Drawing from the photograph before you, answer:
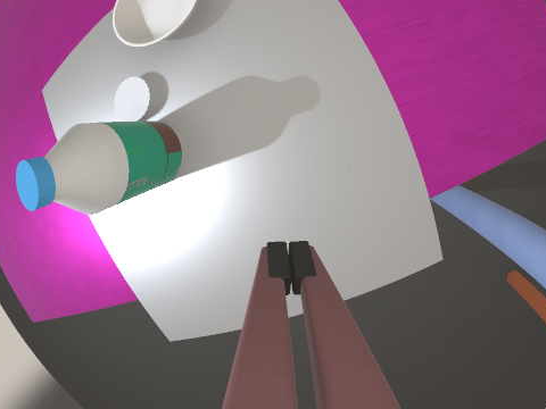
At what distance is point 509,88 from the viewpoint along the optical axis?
17.3 cm

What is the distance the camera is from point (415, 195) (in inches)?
8.80

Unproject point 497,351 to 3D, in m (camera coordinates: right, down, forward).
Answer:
(1.507, 0.971, 1.053)

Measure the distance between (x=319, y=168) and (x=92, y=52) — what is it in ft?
1.00

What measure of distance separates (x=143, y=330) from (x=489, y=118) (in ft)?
5.89

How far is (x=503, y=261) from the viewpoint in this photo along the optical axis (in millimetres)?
906

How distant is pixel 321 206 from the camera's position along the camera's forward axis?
0.24 m

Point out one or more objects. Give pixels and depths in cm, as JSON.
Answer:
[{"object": "cap", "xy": [135, 99], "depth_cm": 22.0}, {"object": "bowl", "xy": [149, 19], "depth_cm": 20.4}, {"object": "bottle", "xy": [102, 165], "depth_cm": 13.4}]

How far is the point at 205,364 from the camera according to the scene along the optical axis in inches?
53.34

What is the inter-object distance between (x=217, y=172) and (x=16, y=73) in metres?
0.44

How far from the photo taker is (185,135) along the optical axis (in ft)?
0.79

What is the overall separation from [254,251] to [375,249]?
12.5 cm

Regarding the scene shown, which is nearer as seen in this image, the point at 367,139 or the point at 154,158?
the point at 154,158

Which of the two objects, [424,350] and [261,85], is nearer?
[261,85]

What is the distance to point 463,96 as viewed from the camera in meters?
0.19

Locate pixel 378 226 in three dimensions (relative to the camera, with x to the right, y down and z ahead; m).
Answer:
(0.103, 0.022, 0.238)

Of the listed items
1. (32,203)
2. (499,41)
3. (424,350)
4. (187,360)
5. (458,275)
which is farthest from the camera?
(187,360)

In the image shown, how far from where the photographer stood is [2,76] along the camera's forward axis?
25.4 centimetres
